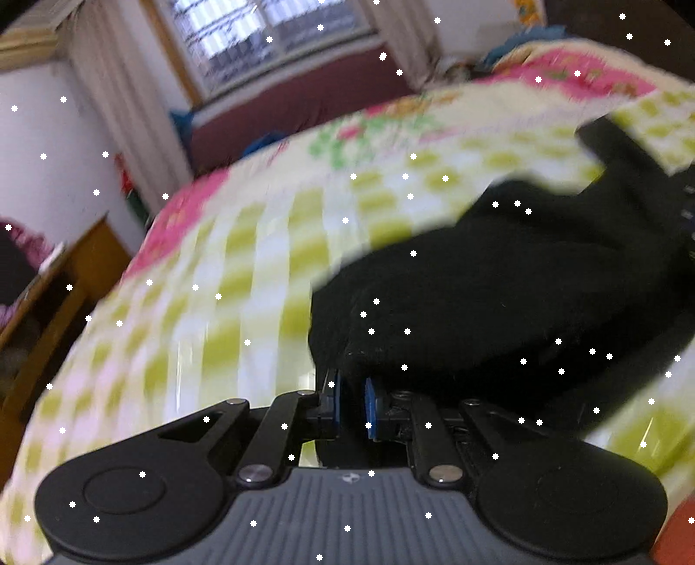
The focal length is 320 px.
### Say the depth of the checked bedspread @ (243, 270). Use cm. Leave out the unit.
43.8

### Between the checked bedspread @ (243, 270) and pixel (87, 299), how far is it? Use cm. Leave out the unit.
106.4

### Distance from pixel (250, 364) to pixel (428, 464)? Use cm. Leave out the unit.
26.4

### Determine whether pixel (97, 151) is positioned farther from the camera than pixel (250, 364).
Yes

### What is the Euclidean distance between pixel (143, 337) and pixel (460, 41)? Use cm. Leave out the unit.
264.9

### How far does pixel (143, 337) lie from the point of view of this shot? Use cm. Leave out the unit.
44.0

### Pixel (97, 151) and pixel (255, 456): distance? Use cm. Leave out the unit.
268.0

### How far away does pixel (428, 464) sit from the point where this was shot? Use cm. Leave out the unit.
6.2

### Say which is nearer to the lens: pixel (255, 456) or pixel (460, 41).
pixel (255, 456)

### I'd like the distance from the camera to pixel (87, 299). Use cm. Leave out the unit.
99.8

